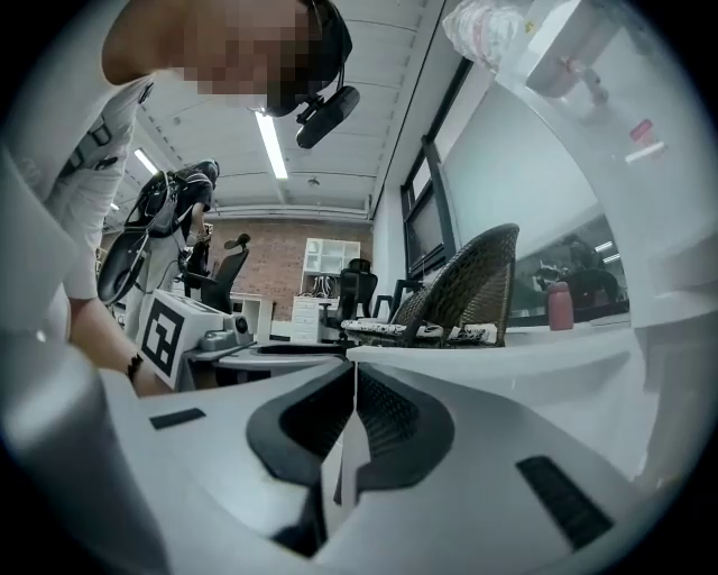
Question: closer one? the surface at (291, 322) / the surface at (430, 236)
[A] the surface at (430, 236) [B] the surface at (291, 322)
Answer: A

Question: How far is the surface at (291, 288) located from the surface at (430, 236)?
[A] 1.16m [B] 0.24m [C] 0.53m [D] 2.51m
Answer: D

Question: Report the depth value at the surface at (259, 147).
[A] 4.12m [B] 2.88m [C] 2.02m
Answer: C

Question: How far away from the viewer does the surface at (291, 288) sit?
[A] 4.30m [B] 3.07m
Answer: B

